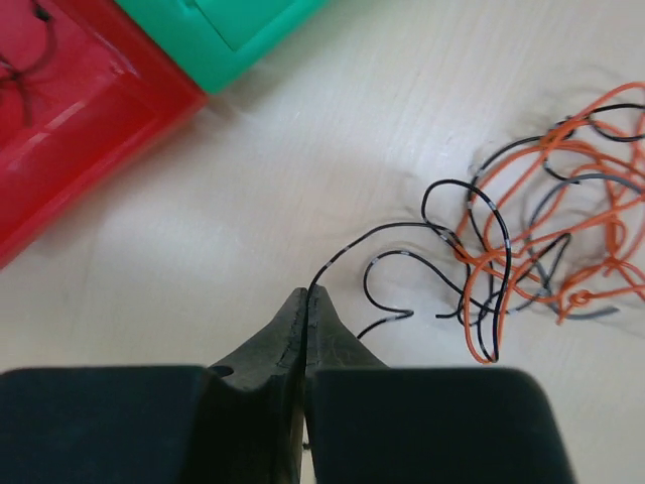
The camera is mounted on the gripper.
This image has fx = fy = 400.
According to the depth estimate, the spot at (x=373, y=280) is 17.8 centimetres from the camera.
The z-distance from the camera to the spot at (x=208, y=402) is 3.4 centimetres.
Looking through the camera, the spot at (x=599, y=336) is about 18.4 centimetres away.
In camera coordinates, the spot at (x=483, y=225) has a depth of 17.2 centimetres.
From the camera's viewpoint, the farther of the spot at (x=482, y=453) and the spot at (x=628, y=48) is the spot at (x=628, y=48).
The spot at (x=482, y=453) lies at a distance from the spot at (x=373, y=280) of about 14.8 centimetres.
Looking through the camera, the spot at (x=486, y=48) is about 15.6 centimetres away.
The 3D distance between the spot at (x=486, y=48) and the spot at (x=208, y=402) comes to 16.9 centimetres.
